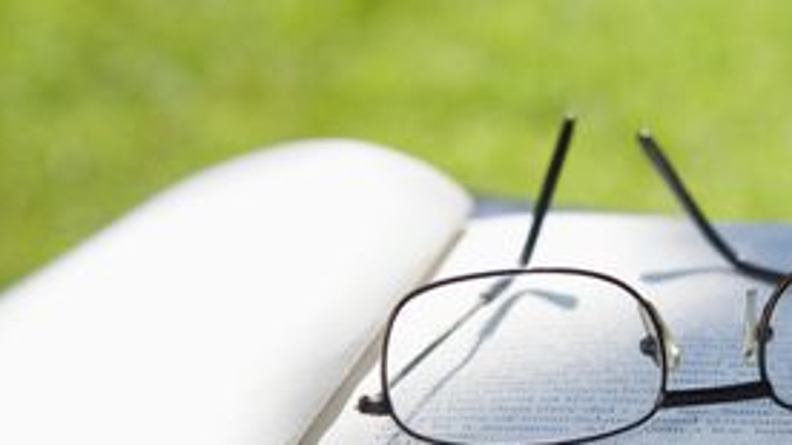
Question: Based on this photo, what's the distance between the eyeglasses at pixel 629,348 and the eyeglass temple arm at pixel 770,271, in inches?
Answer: 2.4 in

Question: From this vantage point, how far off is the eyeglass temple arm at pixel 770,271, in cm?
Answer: 57.8 cm

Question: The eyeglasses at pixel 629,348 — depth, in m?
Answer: 0.529 m

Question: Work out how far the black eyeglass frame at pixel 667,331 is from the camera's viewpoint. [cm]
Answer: 50.8 cm

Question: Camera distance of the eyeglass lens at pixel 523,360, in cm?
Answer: 52.7 cm

